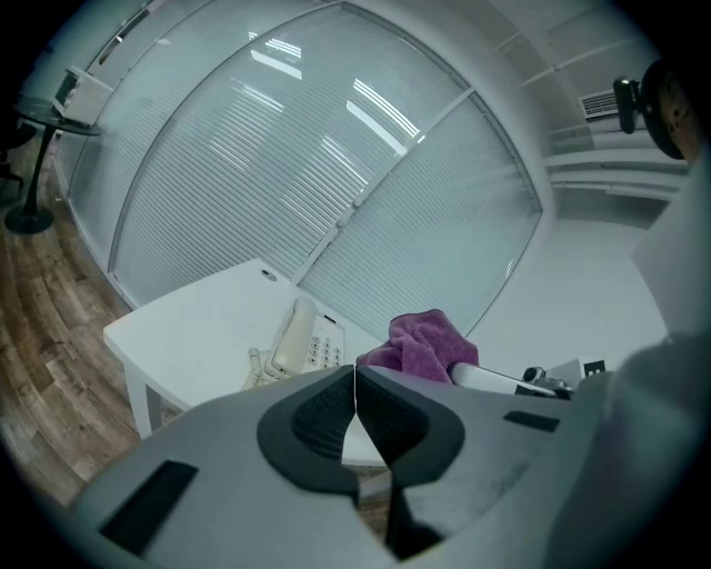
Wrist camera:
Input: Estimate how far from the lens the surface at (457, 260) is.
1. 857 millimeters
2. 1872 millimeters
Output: 1. 857 millimeters
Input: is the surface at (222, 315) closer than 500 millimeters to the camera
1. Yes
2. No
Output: 1. Yes
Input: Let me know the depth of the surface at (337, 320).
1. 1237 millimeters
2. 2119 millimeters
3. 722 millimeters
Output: 3. 722 millimeters
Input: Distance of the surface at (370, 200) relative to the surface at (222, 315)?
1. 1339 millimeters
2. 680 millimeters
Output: 2. 680 millimeters
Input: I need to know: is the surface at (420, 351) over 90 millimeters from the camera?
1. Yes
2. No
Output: 1. Yes
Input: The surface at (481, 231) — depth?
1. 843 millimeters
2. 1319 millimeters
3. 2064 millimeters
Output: 1. 843 millimeters
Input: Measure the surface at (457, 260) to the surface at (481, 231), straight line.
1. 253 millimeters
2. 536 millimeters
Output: 1. 253 millimeters
